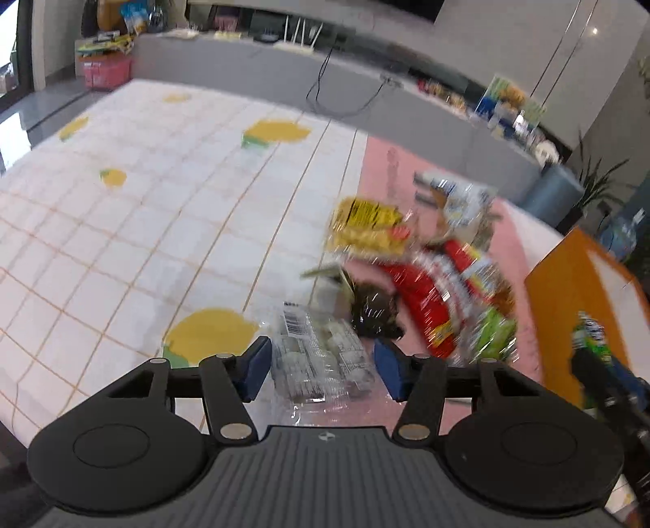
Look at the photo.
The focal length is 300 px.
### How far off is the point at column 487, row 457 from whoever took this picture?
around 47 mm

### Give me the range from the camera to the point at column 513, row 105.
around 1250 mm

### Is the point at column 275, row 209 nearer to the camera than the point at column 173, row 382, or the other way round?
the point at column 173, row 382

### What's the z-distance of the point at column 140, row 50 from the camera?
around 1138 mm

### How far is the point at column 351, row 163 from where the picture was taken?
around 407 mm

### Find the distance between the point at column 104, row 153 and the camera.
around 291 mm

